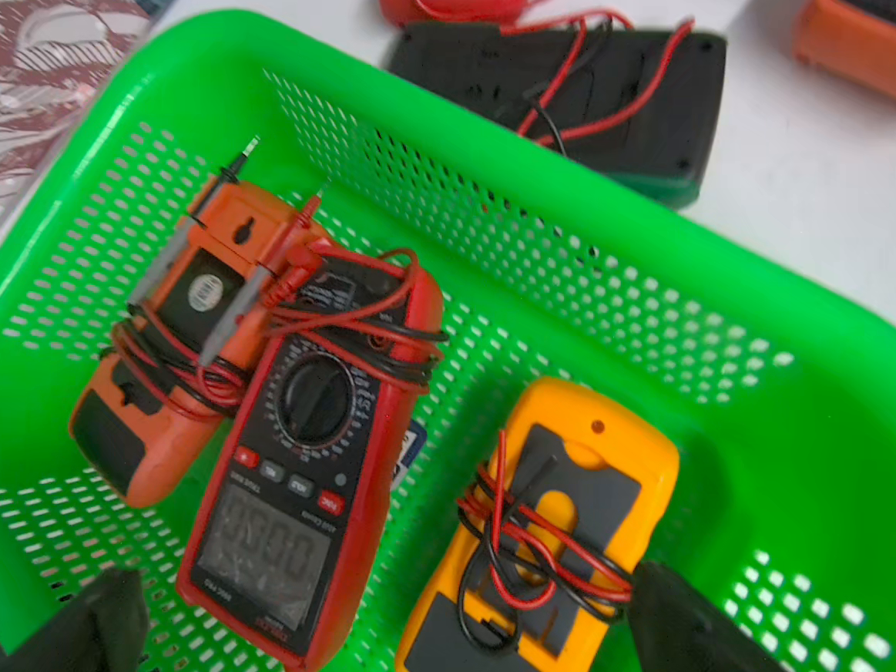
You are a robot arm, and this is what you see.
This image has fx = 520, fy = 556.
[request] Filling the blank in 'the red meter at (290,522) is to the ___ of the yellow multimeter', which word makes it false, right or left?
[reply] Right
[request] Splitting the image with a vertical line between the red meter and the yellow multimeter, is the red meter in the left or right part?
[reply] Left
[request] Assuming grippers parked at each side edge of the image and the closer one picks things up, will the left gripper pick up the basket at (850,525)?
[reply] No
